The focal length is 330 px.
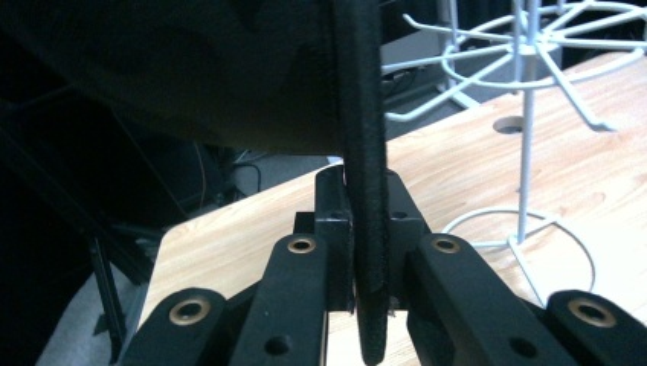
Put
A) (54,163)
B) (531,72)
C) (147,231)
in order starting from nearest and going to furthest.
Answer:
(531,72)
(54,163)
(147,231)

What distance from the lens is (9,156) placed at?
100.5cm

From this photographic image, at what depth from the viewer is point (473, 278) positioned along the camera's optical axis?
2.52 inches

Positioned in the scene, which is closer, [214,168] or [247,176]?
[214,168]

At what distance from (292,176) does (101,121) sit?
0.85 metres

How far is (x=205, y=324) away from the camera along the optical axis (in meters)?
0.06

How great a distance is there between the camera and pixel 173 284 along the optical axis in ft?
1.40

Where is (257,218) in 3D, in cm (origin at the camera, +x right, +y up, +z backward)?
(-9.7, -5.2, -48.5)

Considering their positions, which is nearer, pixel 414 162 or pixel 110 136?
pixel 414 162

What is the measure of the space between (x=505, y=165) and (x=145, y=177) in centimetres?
130.8

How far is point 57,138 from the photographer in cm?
113.2

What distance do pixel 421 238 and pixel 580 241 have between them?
1.016 ft

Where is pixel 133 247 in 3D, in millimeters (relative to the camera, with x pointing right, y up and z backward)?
(-783, -266, -1357)

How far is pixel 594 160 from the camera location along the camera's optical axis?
0.38 meters

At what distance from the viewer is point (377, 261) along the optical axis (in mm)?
76

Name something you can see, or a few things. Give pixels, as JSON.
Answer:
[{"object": "black strap", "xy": [365, 153]}]

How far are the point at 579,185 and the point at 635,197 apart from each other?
0.149ft

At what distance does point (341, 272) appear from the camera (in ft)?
0.27
